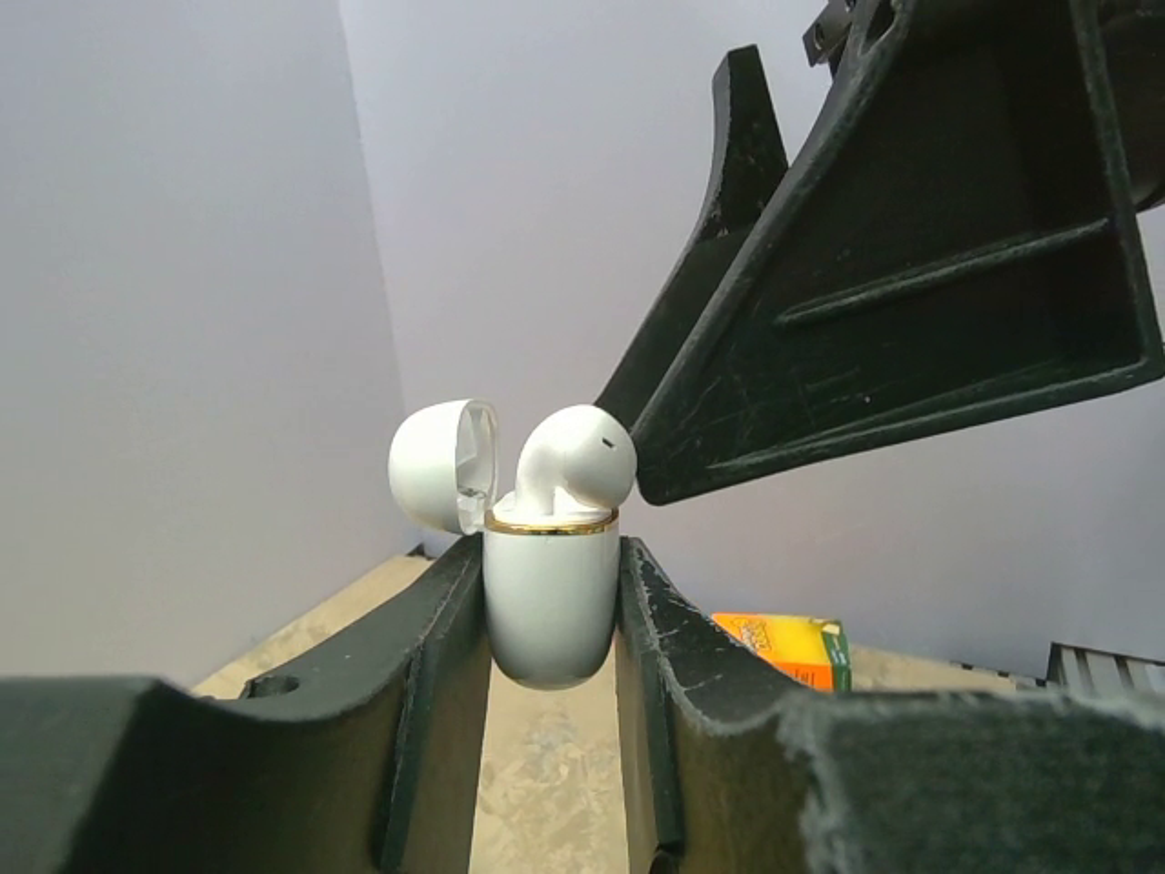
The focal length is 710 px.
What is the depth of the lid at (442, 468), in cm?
11.5
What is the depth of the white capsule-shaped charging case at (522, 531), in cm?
11.6
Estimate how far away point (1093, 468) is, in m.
0.581
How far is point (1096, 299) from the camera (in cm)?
10.4
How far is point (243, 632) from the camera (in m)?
0.727
